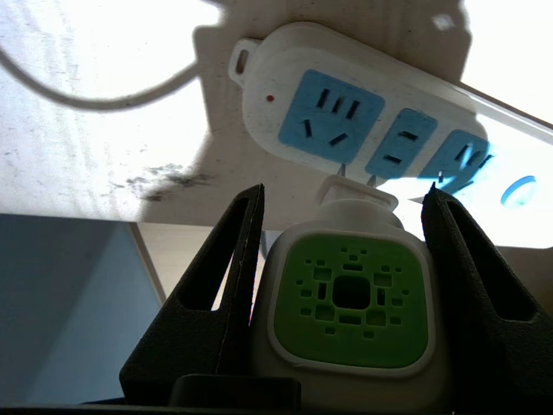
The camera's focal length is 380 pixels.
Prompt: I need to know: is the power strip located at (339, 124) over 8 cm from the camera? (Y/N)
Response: Y

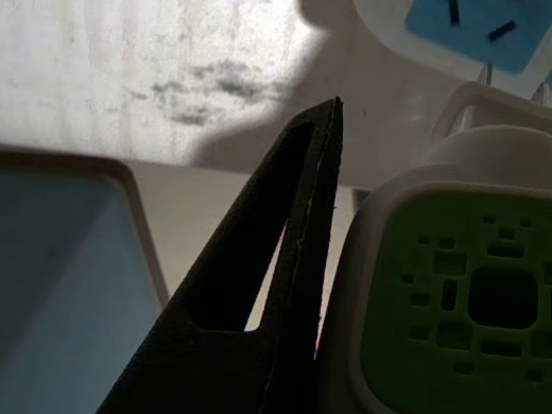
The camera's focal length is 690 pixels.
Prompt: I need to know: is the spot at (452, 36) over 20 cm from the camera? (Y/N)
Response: N

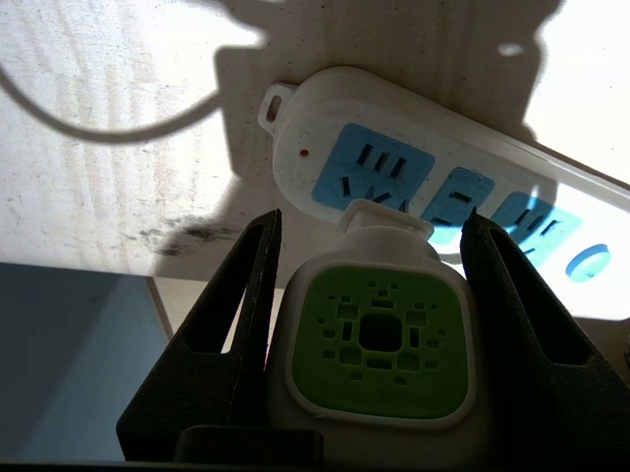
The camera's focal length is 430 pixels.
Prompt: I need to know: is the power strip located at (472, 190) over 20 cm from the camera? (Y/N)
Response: N

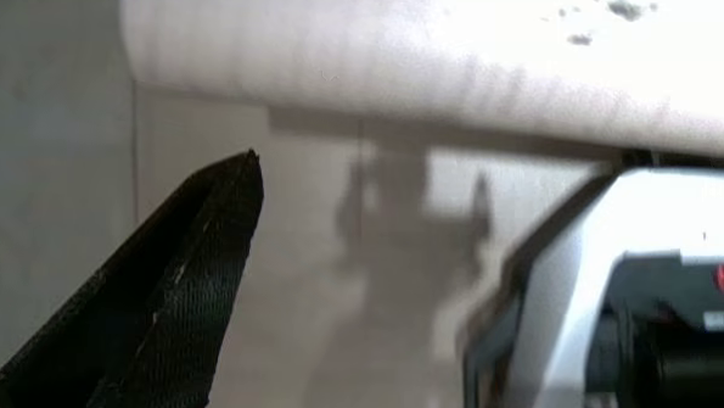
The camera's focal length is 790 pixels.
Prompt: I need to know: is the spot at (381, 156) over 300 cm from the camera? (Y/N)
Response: N

